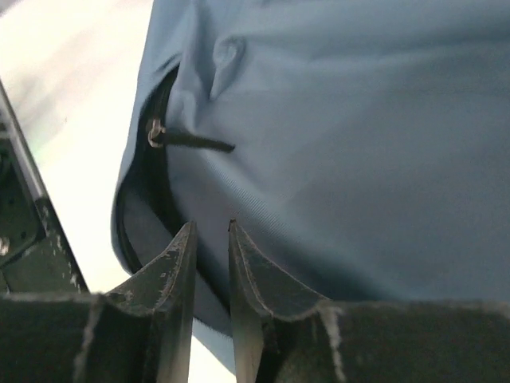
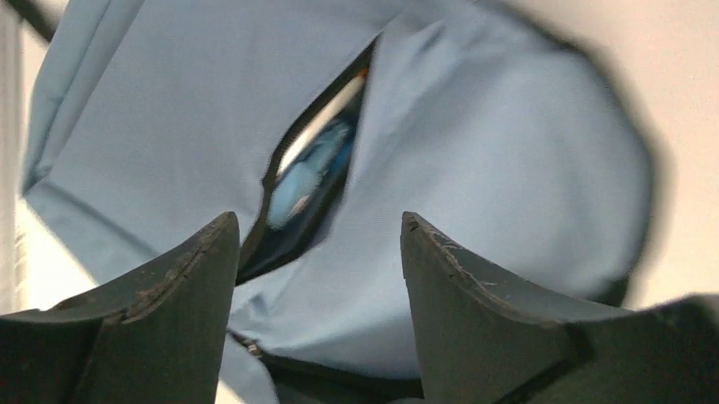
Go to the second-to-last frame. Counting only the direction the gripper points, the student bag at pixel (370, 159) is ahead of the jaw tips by 5.2 cm.
